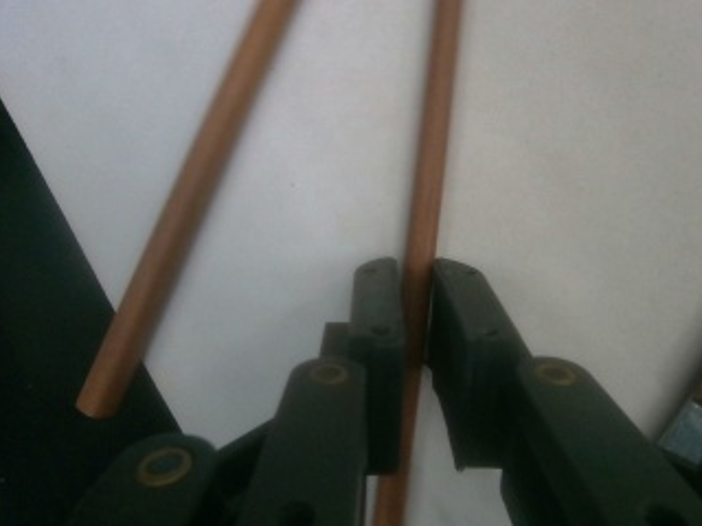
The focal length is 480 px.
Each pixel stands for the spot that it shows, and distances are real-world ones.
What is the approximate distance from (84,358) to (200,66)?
3.19 inches

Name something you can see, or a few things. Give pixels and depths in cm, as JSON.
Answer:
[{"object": "chopsticks", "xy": [431, 165], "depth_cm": 10.8}]

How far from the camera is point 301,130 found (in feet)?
0.364

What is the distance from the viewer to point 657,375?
0.109 metres

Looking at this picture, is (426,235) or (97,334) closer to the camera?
(426,235)

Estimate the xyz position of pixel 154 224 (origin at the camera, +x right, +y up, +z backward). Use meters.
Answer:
(-0.046, 0.009, -0.113)

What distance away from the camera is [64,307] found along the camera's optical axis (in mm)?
133

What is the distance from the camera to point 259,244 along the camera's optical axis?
0.369 ft

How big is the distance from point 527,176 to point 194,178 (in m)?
0.077

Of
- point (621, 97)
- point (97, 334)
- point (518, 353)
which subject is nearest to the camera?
point (518, 353)

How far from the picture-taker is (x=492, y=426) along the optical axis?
0.235 ft

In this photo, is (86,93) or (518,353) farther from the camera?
(86,93)

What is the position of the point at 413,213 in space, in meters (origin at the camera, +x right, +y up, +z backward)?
(0.015, 0.011, -0.110)

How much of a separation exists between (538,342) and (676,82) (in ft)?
0.224

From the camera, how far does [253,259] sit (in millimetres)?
113

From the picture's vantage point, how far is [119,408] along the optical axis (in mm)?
117

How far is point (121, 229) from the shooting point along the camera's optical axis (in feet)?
0.374

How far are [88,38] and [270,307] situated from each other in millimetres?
76
